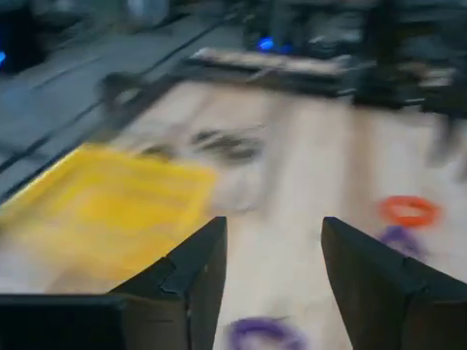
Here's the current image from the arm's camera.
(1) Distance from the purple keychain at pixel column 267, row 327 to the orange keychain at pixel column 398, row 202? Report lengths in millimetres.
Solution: 207
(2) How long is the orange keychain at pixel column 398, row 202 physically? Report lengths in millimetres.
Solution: 64
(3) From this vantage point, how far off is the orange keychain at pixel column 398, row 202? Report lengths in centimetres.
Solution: 35.0
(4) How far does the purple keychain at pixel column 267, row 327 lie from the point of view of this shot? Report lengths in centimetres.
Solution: 24.0
